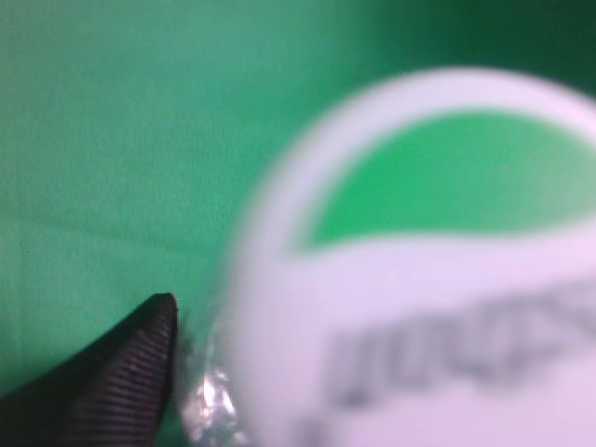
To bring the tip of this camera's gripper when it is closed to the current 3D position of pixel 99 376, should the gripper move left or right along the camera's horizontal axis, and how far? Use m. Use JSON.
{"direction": "left", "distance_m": 0.036}

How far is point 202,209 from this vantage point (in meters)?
0.22

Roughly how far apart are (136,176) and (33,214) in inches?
1.89

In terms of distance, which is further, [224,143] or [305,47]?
[305,47]

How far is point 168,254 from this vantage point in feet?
0.70

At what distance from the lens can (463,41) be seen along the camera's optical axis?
280 millimetres

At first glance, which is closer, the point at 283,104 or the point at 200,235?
the point at 200,235

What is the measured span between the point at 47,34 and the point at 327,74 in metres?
0.15

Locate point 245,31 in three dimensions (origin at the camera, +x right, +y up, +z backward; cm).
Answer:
(-3.0, 10.2, -26.6)

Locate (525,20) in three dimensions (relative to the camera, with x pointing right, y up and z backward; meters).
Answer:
(0.144, 0.118, -0.292)

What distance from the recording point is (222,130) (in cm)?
24.0

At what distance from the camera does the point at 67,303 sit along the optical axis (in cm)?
20.1

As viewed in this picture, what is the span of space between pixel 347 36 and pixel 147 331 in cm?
22.7

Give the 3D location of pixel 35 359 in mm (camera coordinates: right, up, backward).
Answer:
(-109, -63, -191)

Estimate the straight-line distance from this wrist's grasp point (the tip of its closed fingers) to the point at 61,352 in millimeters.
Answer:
128

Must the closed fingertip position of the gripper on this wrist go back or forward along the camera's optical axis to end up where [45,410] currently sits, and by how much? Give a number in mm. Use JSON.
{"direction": "back", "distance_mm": 53}

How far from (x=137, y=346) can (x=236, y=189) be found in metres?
0.14

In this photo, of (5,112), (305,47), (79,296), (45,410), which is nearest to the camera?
(45,410)

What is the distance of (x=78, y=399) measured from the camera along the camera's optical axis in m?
0.07

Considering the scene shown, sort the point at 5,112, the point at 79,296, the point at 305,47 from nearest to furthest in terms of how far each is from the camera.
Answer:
1. the point at 79,296
2. the point at 5,112
3. the point at 305,47

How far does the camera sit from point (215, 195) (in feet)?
0.74

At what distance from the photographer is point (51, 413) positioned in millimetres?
67

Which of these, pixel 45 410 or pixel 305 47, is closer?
pixel 45 410

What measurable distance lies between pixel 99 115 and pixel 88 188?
40mm

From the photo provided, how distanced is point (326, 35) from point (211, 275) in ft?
0.51

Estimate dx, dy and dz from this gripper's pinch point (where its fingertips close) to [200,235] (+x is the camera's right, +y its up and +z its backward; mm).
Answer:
(-49, 19, -98)

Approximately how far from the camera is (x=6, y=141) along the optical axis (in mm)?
225
